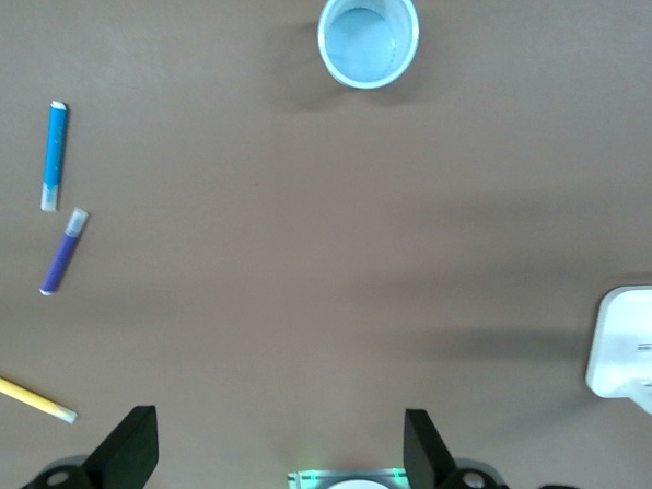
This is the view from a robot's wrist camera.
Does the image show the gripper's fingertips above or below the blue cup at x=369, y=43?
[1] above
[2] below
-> [2] below
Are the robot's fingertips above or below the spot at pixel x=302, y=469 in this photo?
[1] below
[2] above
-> [2] above
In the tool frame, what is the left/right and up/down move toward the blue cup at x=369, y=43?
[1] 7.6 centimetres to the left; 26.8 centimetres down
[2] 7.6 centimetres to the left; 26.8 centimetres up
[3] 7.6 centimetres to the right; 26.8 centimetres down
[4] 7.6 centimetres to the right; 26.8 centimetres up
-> [4] 7.6 centimetres to the right; 26.8 centimetres up
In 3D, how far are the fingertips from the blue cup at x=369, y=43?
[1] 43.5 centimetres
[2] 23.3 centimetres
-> [1] 43.5 centimetres
